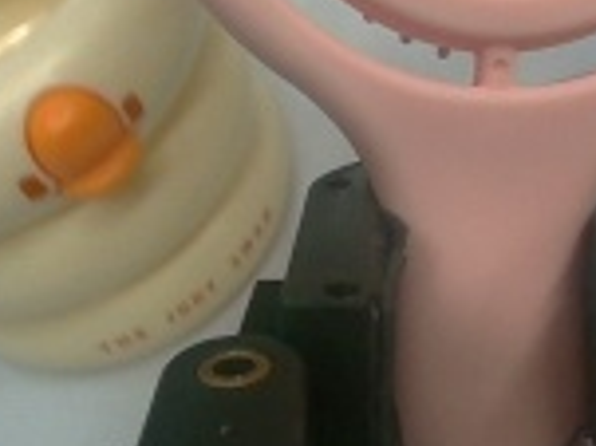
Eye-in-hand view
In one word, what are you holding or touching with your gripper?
Hairbrush

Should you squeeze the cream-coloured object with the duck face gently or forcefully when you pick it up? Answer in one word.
Gently

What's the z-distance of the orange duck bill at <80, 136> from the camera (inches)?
6.2

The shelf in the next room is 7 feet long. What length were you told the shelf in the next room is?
The shelf in the next room is 7 feet long.

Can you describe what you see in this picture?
A pink hairbrush is between the dark gripper fingers, and to its left on a pale surface is a rounded cream object with an orange bill, small brown eyes and lettering around its base.

